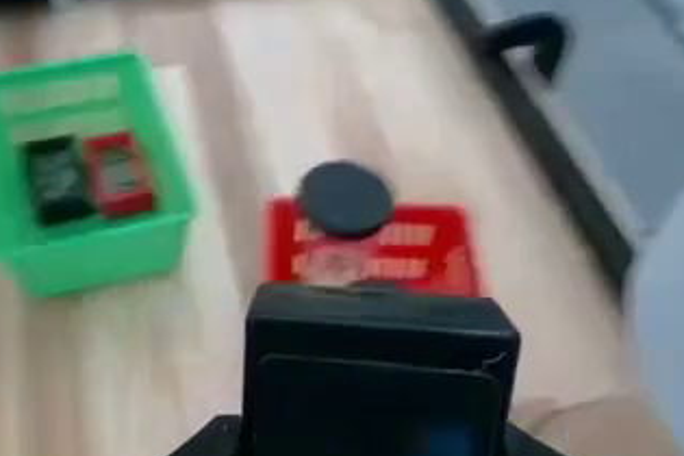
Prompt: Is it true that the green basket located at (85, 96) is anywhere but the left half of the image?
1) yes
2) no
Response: 2) no

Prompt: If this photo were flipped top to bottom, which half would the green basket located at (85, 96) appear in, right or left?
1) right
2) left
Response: 2) left

